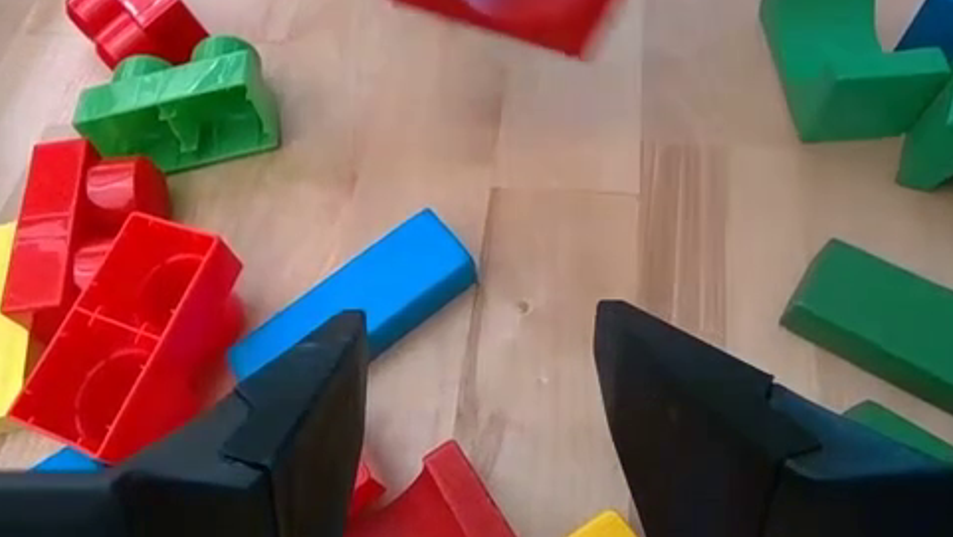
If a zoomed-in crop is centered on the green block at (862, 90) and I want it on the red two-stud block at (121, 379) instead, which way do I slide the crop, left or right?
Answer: left
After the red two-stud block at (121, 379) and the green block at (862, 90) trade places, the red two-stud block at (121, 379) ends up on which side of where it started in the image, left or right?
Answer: right
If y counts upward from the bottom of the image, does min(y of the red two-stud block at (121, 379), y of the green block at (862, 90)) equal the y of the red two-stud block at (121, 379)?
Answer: yes
